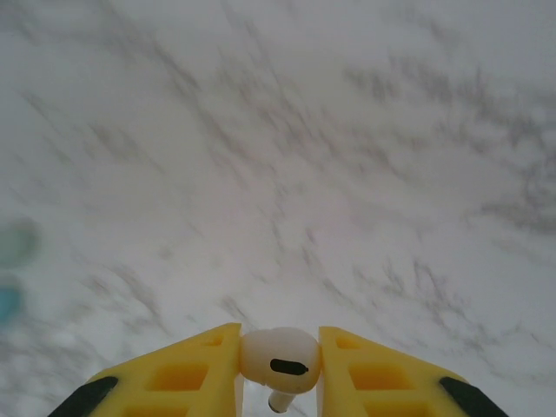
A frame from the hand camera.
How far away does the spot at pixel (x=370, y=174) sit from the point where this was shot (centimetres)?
33.9
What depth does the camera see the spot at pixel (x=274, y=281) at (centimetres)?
32.7
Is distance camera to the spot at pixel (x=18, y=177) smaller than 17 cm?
no
